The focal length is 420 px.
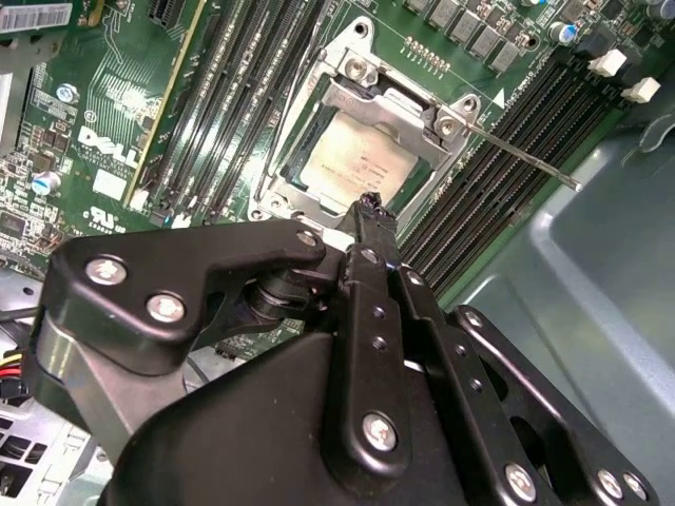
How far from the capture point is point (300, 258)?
0.352ft

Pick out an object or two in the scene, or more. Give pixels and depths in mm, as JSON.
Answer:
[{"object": "seated cpu", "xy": [354, 168], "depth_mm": 185}]

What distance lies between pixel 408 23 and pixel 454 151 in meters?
0.057

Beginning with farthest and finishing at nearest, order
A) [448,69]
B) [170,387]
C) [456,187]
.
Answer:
[456,187]
[448,69]
[170,387]

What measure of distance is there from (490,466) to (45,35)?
16.9 cm

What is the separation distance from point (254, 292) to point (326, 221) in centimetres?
9.7

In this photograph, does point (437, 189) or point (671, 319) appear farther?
point (437, 189)

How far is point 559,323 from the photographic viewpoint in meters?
0.170

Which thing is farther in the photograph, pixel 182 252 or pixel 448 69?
pixel 448 69

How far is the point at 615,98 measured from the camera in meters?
0.168

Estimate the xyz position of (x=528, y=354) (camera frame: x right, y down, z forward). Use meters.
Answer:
(0.082, 0.044, 0.176)

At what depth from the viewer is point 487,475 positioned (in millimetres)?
65

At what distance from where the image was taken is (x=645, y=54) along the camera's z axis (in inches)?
6.73

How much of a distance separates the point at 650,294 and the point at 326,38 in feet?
0.499

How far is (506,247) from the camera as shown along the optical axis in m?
0.216

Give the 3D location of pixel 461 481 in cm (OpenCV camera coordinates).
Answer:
(2.1, 3.9, 7.0)

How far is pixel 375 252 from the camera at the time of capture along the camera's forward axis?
0.129 meters

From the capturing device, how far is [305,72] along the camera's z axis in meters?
0.170
